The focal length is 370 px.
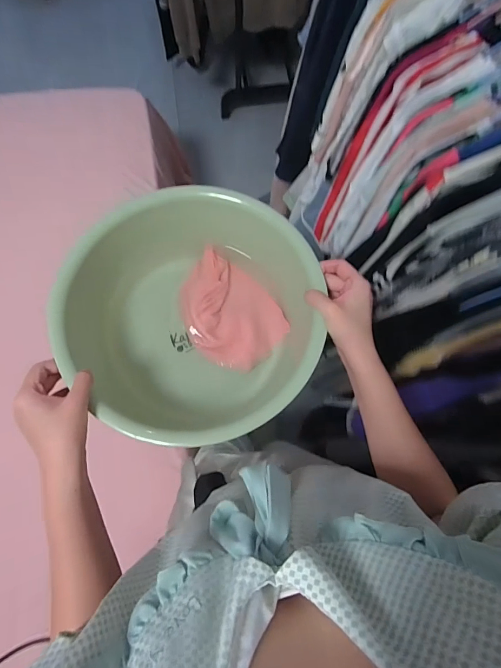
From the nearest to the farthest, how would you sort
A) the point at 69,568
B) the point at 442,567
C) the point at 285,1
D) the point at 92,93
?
the point at 442,567 → the point at 69,568 → the point at 92,93 → the point at 285,1

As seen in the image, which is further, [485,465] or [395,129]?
[395,129]

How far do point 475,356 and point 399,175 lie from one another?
0.287 m

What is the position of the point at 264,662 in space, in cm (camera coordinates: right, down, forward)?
(0.8, 18.5, 20.7)

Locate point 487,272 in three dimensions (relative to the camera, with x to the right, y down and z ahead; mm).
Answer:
(298, -78, 463)

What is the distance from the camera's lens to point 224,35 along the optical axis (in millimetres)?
1368

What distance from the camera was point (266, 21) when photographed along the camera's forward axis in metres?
1.338

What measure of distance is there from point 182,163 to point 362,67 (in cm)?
87.1

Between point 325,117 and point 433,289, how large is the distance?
0.415 meters

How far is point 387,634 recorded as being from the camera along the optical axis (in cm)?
20.2

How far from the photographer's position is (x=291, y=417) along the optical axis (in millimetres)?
1282

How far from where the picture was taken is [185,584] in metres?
0.251

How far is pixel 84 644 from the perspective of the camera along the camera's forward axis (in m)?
0.227

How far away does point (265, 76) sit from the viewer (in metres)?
1.575

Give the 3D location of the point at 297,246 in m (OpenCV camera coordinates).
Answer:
(0.057, -0.106, 0.444)

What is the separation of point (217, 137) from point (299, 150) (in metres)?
1.042

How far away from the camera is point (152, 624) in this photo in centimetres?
23.5

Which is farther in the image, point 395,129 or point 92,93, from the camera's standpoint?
point 92,93

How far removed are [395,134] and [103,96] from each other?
91.6cm

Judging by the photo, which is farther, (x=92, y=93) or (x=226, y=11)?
(x=226, y=11)

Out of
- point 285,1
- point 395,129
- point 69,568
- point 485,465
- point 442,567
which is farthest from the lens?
point 285,1

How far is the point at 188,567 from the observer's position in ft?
0.870

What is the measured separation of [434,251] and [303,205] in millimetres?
512
